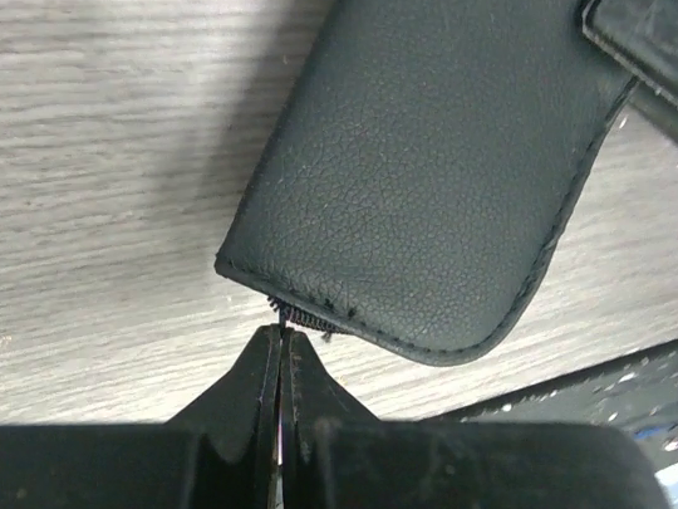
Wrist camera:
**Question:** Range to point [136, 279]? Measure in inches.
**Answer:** 6.2 in.

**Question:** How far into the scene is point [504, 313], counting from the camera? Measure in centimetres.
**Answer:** 16.2 cm.

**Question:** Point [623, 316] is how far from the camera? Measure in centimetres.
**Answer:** 29.1 cm.

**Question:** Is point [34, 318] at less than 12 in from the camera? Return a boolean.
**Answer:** True

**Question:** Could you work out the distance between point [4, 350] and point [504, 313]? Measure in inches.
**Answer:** 5.7 in.

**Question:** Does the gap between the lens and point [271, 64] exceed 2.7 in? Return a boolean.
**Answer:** True

